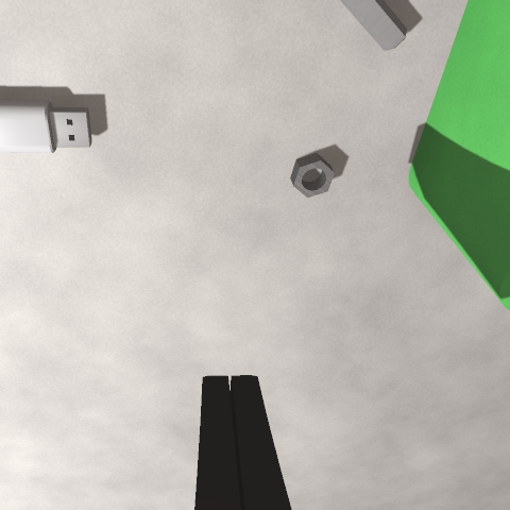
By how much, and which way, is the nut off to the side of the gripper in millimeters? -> For the nut: 36 mm right.
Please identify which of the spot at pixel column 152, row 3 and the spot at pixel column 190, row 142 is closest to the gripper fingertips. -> That's the spot at pixel column 190, row 142.
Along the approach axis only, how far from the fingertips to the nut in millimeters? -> 74 mm.
